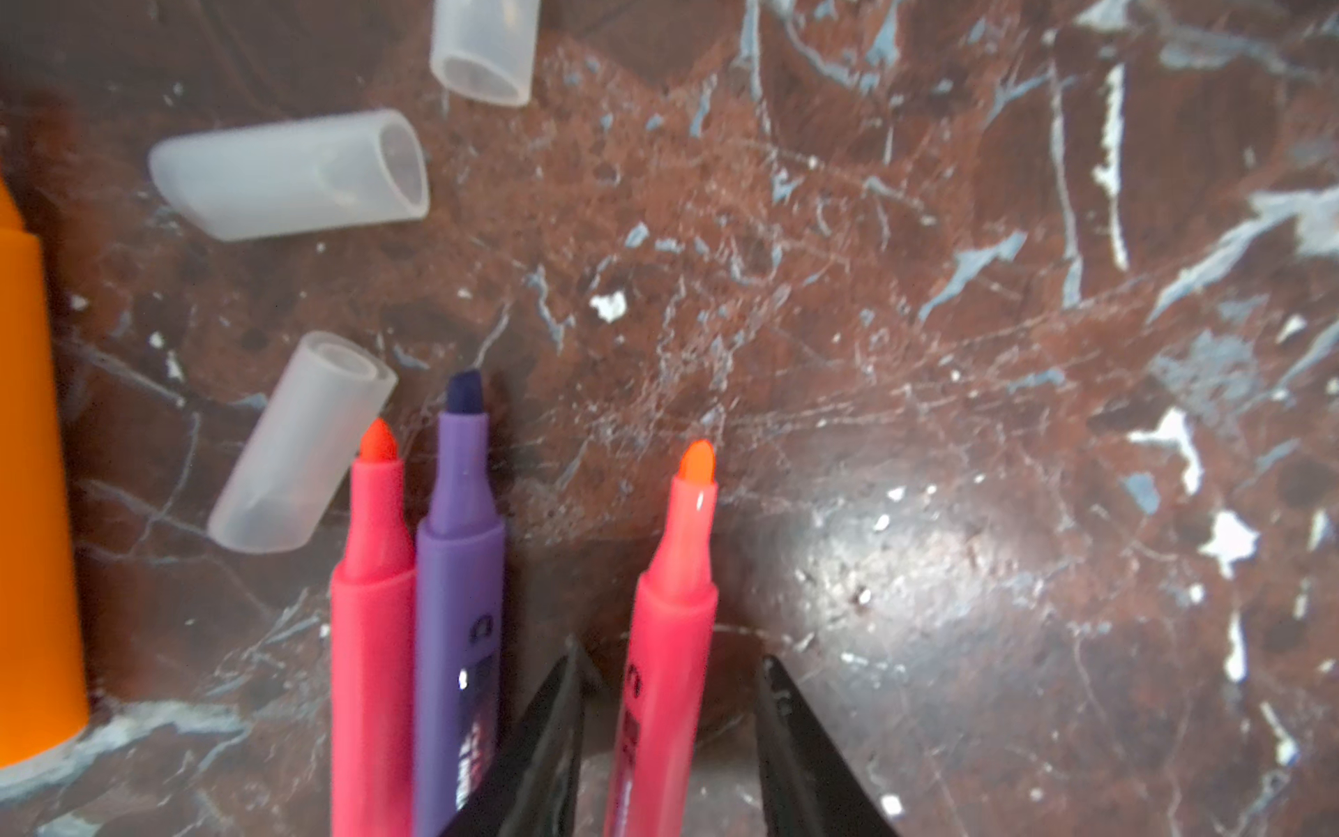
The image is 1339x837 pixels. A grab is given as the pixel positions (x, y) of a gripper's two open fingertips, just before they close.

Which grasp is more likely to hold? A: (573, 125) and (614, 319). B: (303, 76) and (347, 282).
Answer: B

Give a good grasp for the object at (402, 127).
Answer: [[279, 88], [328, 282]]

